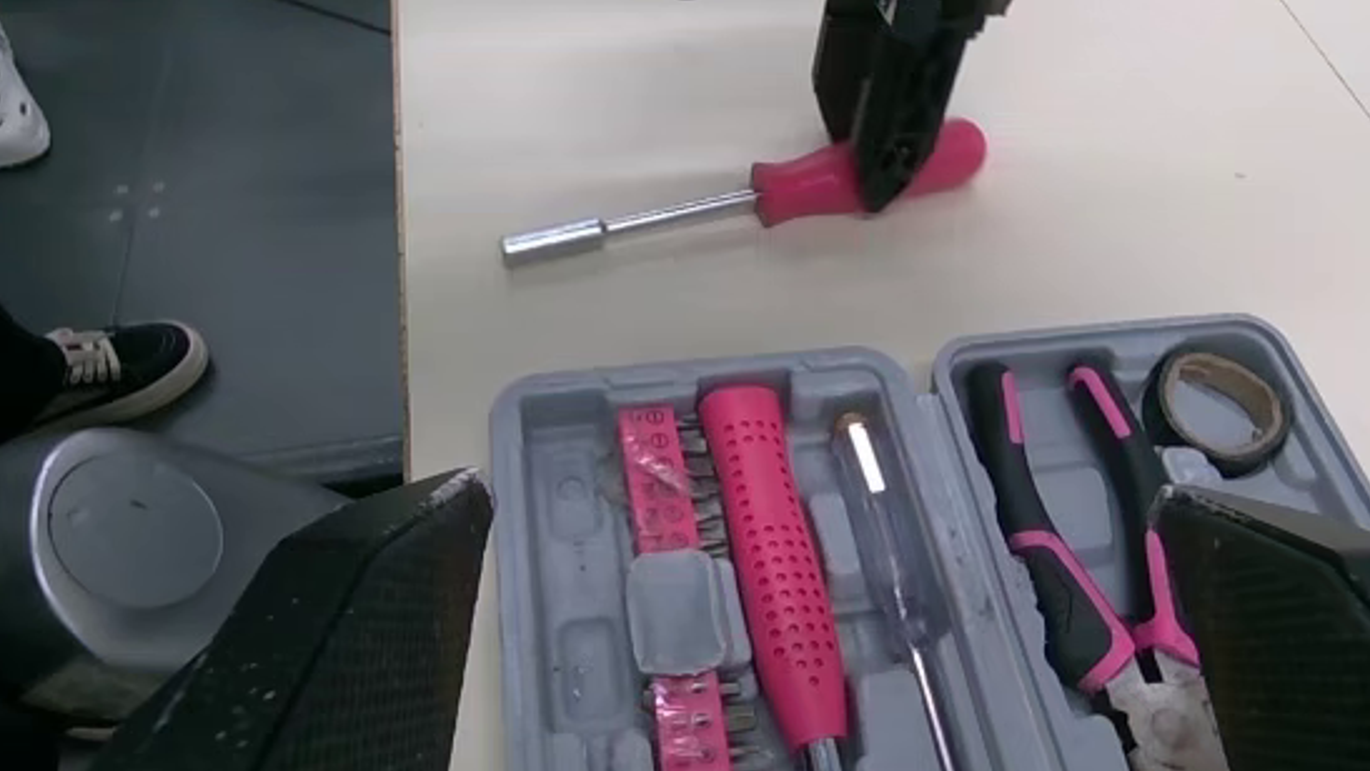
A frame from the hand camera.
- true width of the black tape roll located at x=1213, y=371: 43 millimeters
